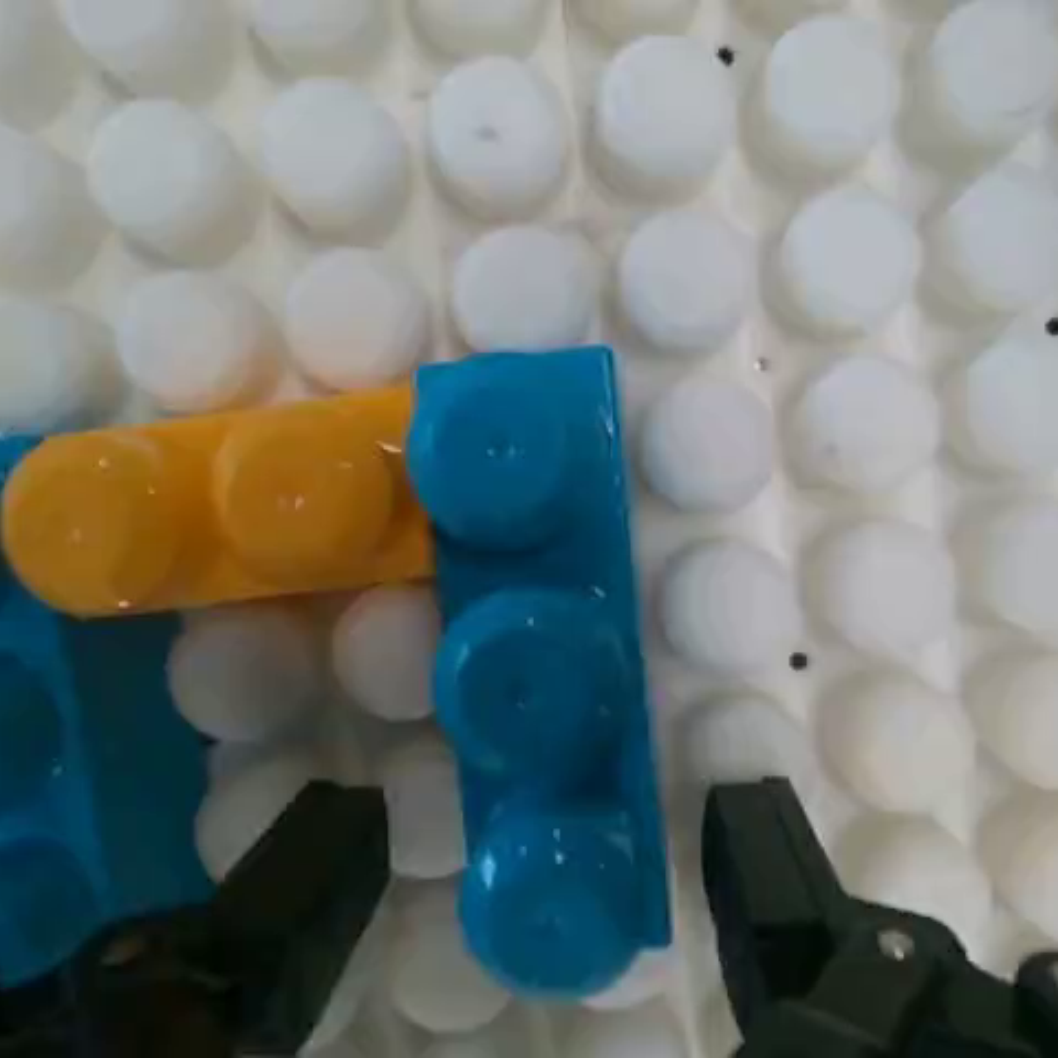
Distance, the white baseplate at column 951, row 552 to the yellow block at column 270, row 501?
A. 12.9 cm
B. 82.7 cm
C. 23.9 cm
D. 44.5 cm
A
What size is the blue brick at column 514, row 435 along its longest edge?
A. 8.8 cm
B. 16.3 cm
A
Does the width of the blue brick at column 514, row 435 exceed 2 cm?
A. Yes
B. No
A
If I'm looking through this camera, how far away is the yellow block?
A. 11.9 cm
B. 6.6 cm
A
